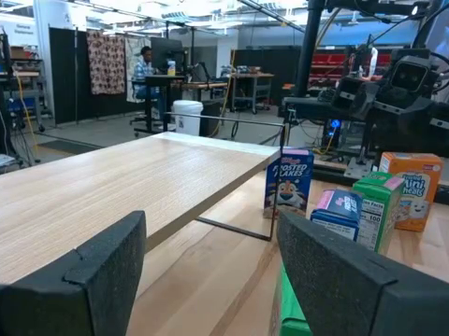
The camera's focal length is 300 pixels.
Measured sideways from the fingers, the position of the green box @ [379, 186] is 0.22 m to the right.
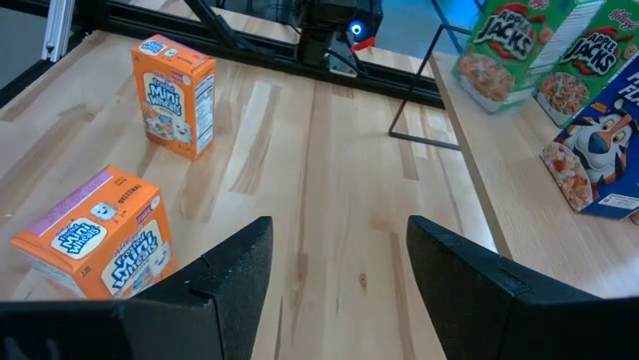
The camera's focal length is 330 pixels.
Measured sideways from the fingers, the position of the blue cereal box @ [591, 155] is 0.21 m to the right.
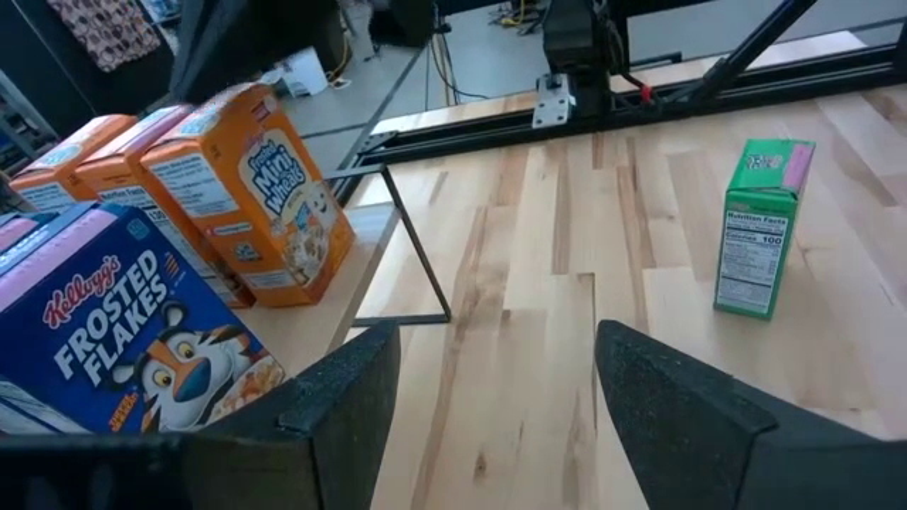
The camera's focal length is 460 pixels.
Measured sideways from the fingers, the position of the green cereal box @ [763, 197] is 0.19 m to the right.
